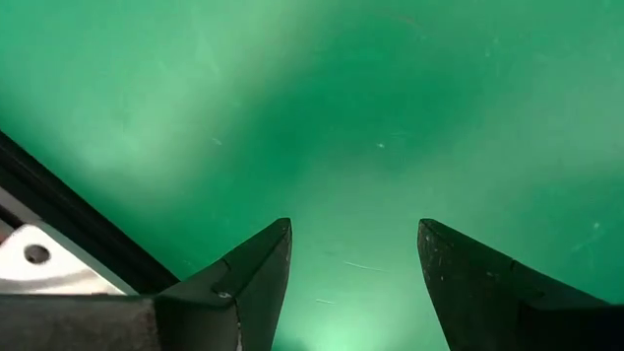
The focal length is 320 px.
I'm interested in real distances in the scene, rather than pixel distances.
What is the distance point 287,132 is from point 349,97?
0.03 meters

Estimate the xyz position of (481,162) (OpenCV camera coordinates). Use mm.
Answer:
(66, -5, 124)

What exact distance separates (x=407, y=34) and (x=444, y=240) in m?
0.07

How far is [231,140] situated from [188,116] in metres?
0.02

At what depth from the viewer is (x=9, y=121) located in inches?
4.82

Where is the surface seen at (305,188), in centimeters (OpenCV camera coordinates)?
(-0.3, 0.5, 13.1)

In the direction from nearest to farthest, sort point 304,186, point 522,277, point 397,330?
point 522,277, point 304,186, point 397,330

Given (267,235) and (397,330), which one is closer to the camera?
(267,235)

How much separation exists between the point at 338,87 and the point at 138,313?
9.5 centimetres

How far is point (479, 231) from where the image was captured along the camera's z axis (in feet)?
0.45

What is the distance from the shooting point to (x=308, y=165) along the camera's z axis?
12.6 centimetres

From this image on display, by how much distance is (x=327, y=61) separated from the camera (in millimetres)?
110

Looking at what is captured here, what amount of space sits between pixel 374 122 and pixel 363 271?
7.1 centimetres

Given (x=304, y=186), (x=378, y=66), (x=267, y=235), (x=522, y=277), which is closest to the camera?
(x=522, y=277)

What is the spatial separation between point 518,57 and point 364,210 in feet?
0.26

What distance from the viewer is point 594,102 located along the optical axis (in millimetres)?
113

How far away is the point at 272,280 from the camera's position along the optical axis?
0.08 m

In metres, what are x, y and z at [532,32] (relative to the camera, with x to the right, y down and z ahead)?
(0.073, -0.047, 0.104)

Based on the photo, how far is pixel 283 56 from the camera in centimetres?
11.0

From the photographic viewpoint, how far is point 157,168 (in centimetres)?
12.9

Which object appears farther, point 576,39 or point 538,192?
point 538,192

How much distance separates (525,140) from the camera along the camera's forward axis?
11.9cm

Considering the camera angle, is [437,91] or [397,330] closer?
[437,91]
